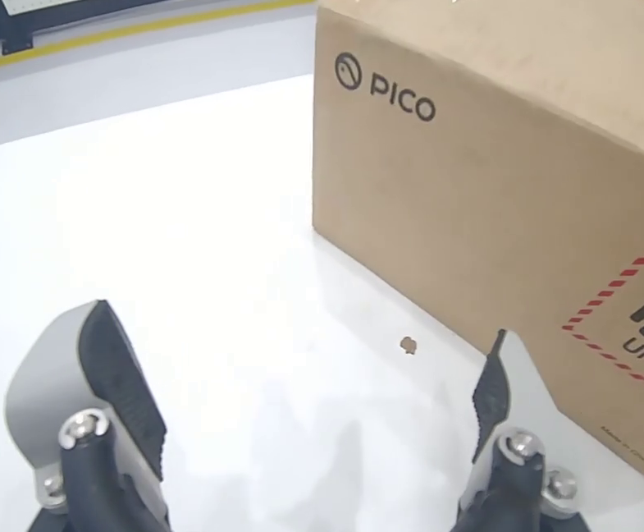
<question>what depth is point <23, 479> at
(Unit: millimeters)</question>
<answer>205 millimeters</answer>
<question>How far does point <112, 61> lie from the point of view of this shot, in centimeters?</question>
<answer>170.5 centimeters</answer>
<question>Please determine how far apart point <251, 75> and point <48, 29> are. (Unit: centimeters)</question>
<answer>108.5 centimeters</answer>
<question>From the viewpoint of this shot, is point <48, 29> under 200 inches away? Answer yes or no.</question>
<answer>yes</answer>
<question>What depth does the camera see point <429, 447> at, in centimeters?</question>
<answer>22.9 centimeters</answer>
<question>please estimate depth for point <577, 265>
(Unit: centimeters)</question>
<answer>18.7 centimeters</answer>
